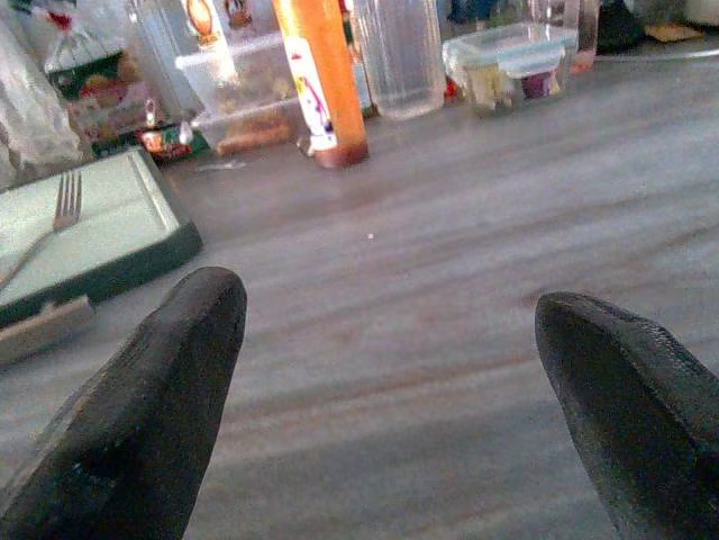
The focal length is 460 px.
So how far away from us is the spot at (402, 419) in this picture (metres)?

Close to 0.162 m.

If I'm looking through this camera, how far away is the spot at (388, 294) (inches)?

I'd say 8.9 in.

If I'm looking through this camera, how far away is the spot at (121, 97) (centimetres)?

Approximately 59.5 cm.

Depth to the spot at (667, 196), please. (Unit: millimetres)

The spot at (667, 196) sits about 244 mm away.

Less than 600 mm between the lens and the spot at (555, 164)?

yes

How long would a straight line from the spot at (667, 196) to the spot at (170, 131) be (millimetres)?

Best guess: 506 mm.

